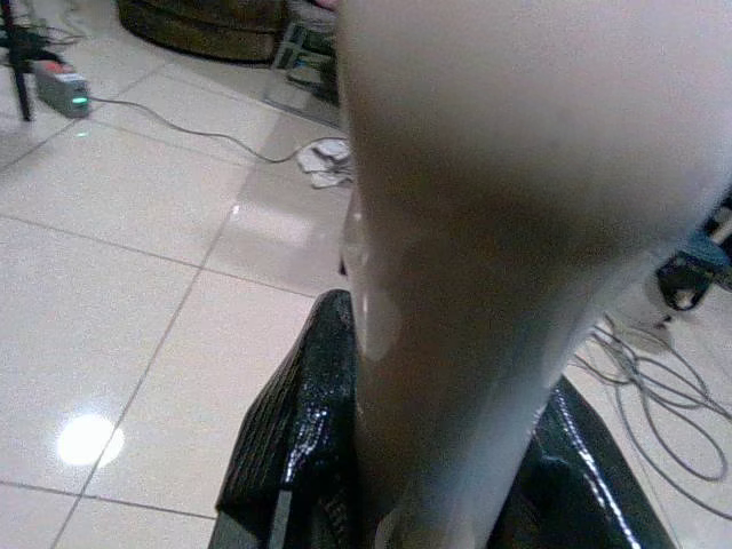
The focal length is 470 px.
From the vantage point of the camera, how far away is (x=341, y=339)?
2.64 inches

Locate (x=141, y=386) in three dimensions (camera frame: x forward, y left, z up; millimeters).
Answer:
(771, 382, -185)

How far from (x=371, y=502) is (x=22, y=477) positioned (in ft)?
2.568

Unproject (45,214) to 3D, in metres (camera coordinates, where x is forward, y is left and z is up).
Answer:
(0.969, 0.684, 0.127)

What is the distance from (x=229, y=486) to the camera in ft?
0.184

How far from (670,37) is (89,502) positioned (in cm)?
79.4

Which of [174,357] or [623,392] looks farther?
[623,392]

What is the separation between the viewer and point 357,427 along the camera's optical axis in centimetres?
6.0

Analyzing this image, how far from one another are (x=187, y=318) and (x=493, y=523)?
2.980ft

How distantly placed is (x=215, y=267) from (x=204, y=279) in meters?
0.046

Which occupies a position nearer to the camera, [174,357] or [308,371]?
[308,371]

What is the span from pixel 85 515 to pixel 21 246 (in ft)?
1.794

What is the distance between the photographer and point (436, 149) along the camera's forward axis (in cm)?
5.3

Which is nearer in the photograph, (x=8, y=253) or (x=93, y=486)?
(x=93, y=486)

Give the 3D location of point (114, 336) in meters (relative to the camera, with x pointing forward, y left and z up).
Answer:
(0.817, 0.452, -0.110)

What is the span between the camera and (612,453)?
0.060 metres

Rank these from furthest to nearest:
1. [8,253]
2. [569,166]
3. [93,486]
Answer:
1. [8,253]
2. [93,486]
3. [569,166]

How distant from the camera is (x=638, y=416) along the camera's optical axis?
42.51 inches

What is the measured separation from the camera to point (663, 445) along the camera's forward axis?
1.037 m

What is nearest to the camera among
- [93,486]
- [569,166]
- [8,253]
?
[569,166]

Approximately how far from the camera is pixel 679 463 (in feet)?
3.310

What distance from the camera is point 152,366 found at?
80.1cm

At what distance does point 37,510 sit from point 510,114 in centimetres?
79.1
